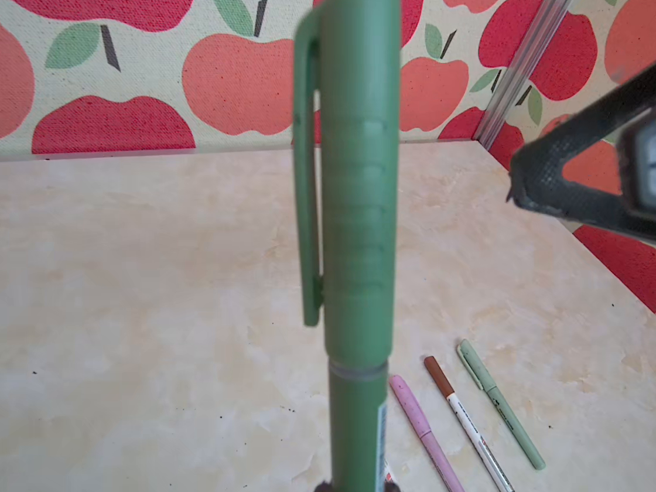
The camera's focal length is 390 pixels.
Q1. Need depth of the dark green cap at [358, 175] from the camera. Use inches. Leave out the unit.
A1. 2.4

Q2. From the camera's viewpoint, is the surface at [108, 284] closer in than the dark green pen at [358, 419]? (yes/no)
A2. No.

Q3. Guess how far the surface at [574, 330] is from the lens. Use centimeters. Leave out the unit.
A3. 50.3

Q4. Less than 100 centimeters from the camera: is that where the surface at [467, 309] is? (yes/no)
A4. Yes.

